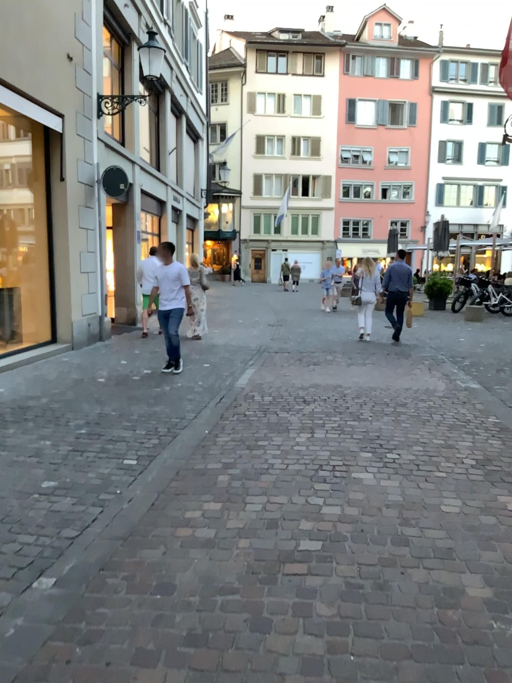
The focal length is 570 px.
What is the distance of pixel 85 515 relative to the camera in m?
3.18

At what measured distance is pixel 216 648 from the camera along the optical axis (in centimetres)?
204

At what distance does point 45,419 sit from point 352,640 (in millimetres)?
3657

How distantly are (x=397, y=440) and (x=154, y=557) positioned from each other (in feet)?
7.89

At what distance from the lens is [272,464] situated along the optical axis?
3.96m

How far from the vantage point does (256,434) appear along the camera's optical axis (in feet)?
15.4

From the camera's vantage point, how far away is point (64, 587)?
246cm

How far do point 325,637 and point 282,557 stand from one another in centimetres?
60

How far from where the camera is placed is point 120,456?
4141mm

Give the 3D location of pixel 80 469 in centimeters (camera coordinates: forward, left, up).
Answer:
(385, 118, -91)

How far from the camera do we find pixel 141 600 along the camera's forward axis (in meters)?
2.33

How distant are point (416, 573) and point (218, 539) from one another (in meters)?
0.95

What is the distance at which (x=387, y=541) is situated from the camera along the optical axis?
281cm

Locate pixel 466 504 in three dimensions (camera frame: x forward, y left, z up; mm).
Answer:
(3264, -1210, -973)

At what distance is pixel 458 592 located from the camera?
237 centimetres

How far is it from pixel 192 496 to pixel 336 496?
86 centimetres

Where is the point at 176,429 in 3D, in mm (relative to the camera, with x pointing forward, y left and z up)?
(4832, 668, -808)
